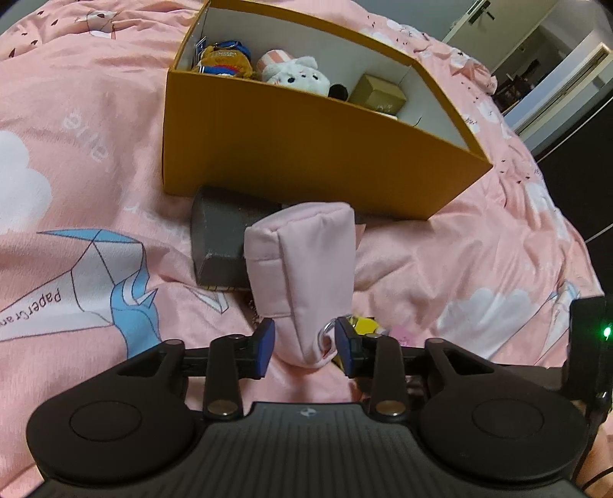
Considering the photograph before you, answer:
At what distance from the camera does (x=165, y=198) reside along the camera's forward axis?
0.686 ft

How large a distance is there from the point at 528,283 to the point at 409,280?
193 mm

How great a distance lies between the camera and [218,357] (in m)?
0.083

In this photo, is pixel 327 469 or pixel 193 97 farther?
pixel 193 97

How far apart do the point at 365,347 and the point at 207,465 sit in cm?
7.5

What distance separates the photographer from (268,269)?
15.7cm

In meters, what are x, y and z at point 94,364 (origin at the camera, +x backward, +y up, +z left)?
(-0.103, -0.053, 0.105)

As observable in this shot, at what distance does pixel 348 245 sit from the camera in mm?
190

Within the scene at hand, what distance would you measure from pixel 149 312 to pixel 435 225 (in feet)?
1.001

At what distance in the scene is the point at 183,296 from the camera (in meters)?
0.177

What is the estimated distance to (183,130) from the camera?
0.158 metres

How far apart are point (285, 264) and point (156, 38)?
1.199ft

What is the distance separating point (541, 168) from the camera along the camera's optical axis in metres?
1.519

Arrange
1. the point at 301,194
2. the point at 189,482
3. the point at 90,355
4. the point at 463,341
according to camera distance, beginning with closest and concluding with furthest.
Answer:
the point at 189,482
the point at 90,355
the point at 301,194
the point at 463,341

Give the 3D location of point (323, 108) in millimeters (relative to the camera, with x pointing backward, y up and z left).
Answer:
(-162, 92, -10)

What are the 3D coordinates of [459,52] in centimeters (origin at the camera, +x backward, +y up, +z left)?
(-81.7, 82.9, -62.1)

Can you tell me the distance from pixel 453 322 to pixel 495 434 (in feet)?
0.892

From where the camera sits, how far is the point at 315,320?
0.551 ft

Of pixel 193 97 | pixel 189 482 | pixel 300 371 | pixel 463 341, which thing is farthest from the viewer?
pixel 463 341

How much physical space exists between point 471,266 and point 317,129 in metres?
0.234

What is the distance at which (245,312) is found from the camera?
0.658 feet

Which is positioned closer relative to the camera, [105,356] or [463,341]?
[105,356]

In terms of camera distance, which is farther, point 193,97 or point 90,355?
point 193,97
